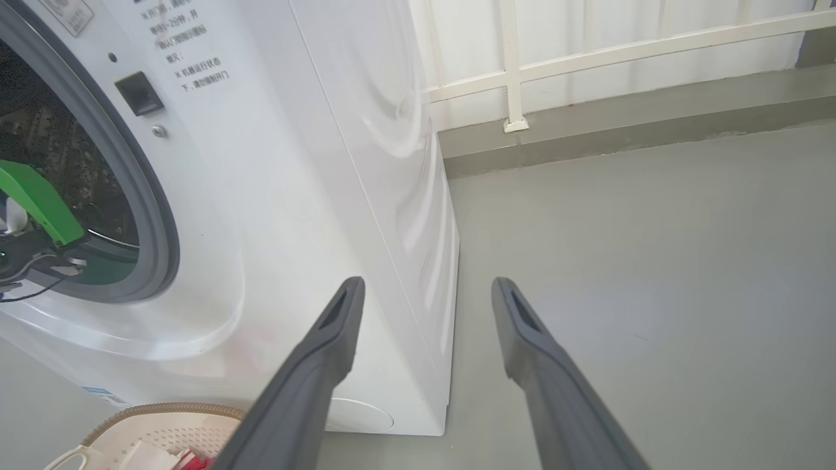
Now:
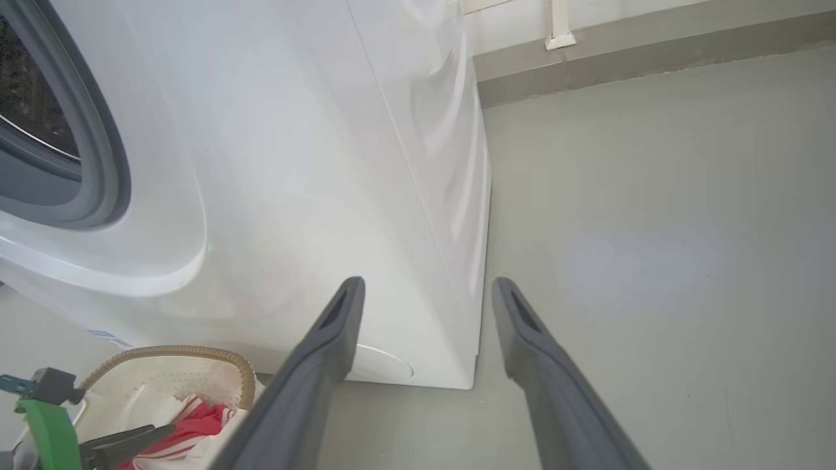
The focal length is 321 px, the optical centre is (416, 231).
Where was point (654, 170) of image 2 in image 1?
[592, 240]
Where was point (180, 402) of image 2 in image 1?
[174, 456]
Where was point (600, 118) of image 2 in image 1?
[549, 193]
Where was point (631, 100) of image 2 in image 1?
[574, 177]
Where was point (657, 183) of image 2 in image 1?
[593, 252]
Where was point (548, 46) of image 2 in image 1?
[506, 129]
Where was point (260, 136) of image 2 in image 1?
[300, 259]
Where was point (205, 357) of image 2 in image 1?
[206, 412]
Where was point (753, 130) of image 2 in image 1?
[669, 207]
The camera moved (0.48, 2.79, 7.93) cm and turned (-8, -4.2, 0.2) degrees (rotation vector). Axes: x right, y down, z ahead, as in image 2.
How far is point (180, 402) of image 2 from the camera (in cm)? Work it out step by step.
In image 1: (174, 456)
Lens distortion: too large to triangulate
Depth by eye ~ 38.7 cm
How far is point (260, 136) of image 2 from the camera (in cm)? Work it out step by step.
In image 1: (300, 259)
Lens distortion: small
Corrected for the turn = (300, 259) rotated by (8, 4.2, -0.2) degrees = (326, 214)
Disparity in y = 214 - 136 = 78 px
Pixels from centre = 214 - 231 = -17 px
Depth = (focal length * move down - pixels from centre * move ahead) / disparity = (321 * 2.79 - (-17) * 7.93) / 78 = (895.59 - (-134.81)) / 78 = 1030.4 / 78 = 13.2 cm
